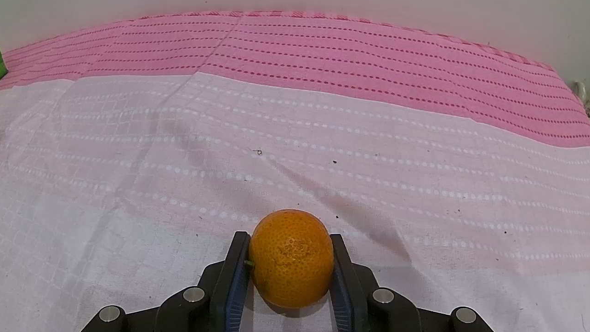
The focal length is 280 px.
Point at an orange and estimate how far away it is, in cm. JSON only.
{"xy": [290, 246], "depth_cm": 9.3}
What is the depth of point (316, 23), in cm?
28.0
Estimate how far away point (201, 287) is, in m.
0.08
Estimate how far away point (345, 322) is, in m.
0.07
